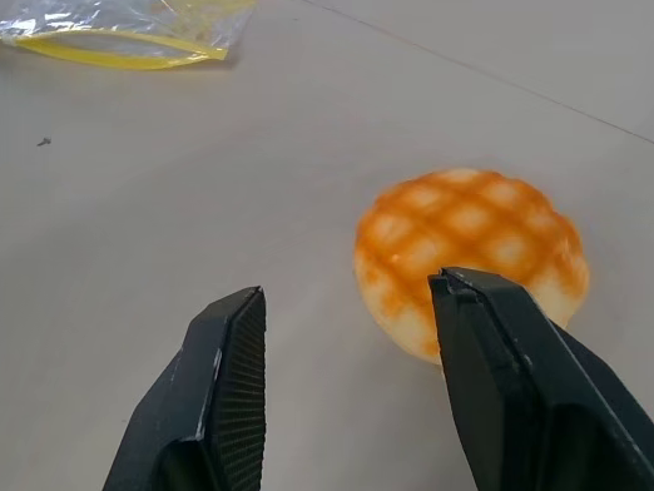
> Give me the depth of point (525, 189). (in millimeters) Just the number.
195
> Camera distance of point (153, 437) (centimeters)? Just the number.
6.0
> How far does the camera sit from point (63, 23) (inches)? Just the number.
13.5
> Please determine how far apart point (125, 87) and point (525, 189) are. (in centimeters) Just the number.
23.9
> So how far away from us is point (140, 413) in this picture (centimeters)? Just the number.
6.4
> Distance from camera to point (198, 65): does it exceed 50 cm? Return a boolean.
false
